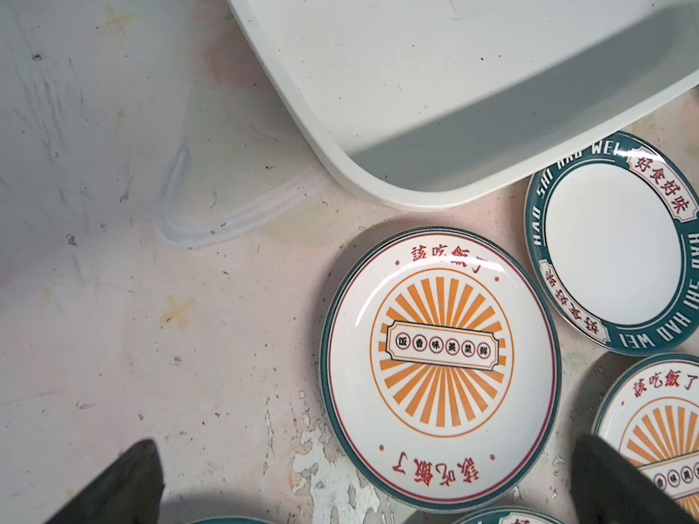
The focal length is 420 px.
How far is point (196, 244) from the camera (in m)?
0.299
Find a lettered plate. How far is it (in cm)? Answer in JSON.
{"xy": [440, 346], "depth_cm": 31.2}
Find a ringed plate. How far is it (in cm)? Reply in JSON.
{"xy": [681, 419], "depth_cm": 33.9}
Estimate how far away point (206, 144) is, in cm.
31.6
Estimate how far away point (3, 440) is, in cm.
25.2
